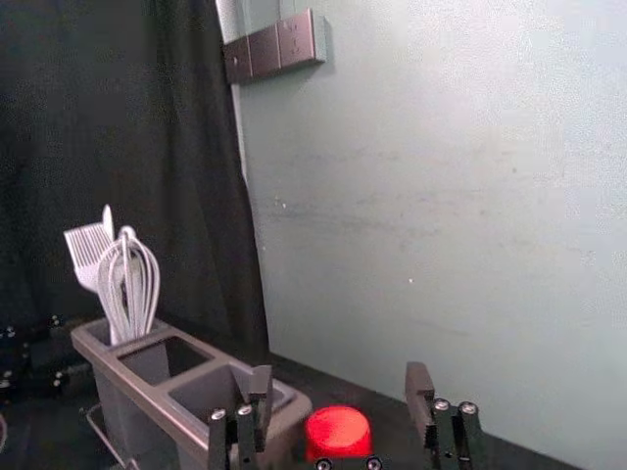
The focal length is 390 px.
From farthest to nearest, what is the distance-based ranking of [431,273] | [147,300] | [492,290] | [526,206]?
[431,273] → [492,290] → [526,206] → [147,300]

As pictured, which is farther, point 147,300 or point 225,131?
point 225,131

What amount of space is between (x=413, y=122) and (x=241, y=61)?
1.382ft

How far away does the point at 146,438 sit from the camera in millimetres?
314

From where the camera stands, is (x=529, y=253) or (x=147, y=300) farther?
(x=529, y=253)

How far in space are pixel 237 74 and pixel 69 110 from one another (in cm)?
35.0

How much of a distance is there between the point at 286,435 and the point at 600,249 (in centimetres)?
55.4

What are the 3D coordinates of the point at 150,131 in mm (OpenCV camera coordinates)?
(-360, -231, 852)

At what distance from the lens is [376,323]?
2.675 ft

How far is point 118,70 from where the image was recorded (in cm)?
79.5

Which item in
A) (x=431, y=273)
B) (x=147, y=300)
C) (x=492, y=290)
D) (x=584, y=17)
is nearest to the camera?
(x=147, y=300)

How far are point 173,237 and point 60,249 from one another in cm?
23.3

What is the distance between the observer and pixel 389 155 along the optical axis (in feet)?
2.35

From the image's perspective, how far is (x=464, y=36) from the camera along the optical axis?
593 millimetres

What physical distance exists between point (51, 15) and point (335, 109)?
1.849 ft

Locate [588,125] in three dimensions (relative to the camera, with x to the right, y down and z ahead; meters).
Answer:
(0.376, -0.150, 0.521)

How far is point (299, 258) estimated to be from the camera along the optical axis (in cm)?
91.8

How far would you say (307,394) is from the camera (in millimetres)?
488

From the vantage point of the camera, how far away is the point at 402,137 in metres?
0.69

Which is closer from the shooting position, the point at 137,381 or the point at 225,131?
the point at 137,381

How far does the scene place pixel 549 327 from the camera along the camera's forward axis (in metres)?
0.61

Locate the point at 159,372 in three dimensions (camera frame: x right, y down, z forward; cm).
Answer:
(-11.5, 10.3, 28.8)

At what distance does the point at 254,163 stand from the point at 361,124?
317 millimetres
